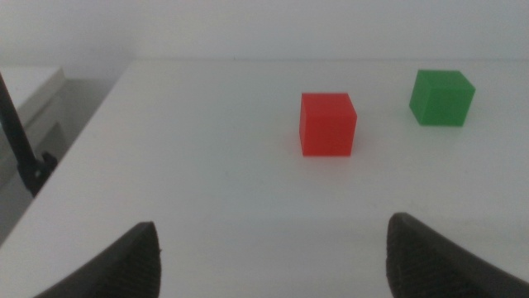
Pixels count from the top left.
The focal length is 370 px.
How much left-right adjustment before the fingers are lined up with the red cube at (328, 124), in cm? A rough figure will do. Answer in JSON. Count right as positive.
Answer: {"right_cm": 6}
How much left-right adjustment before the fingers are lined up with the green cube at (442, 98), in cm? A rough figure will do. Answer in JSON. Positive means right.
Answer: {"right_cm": 20}
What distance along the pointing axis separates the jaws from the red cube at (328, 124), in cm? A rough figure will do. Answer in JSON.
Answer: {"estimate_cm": 26}
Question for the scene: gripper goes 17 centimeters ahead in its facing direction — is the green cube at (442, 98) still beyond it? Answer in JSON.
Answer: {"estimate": true}
